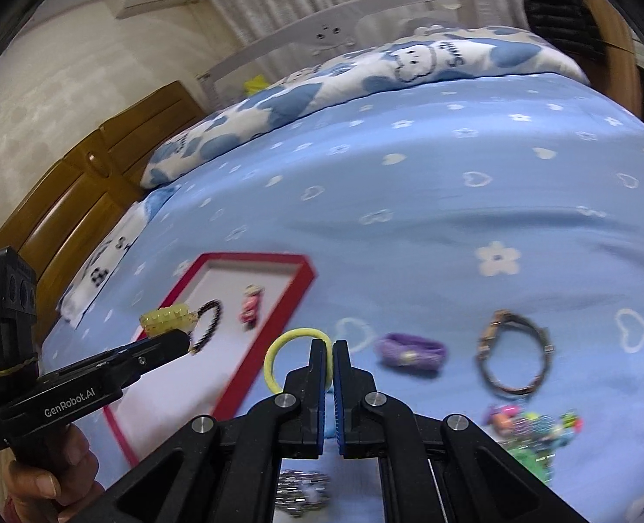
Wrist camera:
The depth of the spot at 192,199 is 75 cm.
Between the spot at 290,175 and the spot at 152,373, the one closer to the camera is the spot at 152,373.
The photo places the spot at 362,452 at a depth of 6 cm.
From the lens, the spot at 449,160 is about 33 cm away.
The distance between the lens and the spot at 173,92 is 135 cm.
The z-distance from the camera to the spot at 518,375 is 13 cm.
